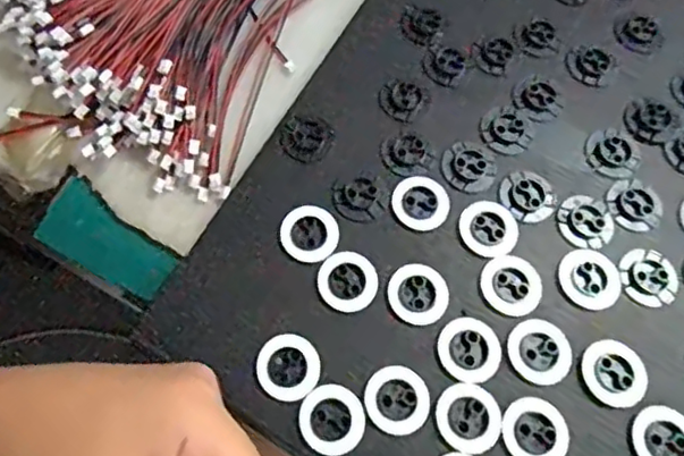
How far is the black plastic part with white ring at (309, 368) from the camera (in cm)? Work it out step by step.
Opposite edges: (288, 333), (288, 402)
Real span ≈ 3.2 cm
Span in pixels = 402 - 333 = 69 px
Focal length ≈ 660 px
Distance = focal length · real span / span in pixels = 660 · 3.2 / 69 = 30.6 cm
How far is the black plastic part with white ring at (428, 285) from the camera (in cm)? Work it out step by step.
Opposite edges: (386, 295), (449, 295)
Real span ≈ 3.0 cm
Span in pixels = 449 - 386 = 63 px
Distance = focal length · real span / span in pixels = 660 · 3.0 / 63 = 31.4 cm
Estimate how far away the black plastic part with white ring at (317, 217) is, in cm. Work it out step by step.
Opposite edges: (279, 234), (339, 234)
Real span ≈ 3.0 cm
Span in pixels = 339 - 279 = 60 px
Distance = focal length · real span / span in pixels = 660 · 3.0 / 60 = 33.0 cm
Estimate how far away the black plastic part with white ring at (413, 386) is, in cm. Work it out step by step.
Opposite edges: (396, 365), (396, 436)
Real span ≈ 3.2 cm
Span in pixels = 436 - 365 = 71 px
Distance = focal length · real span / span in pixels = 660 · 3.2 / 71 = 29.7 cm
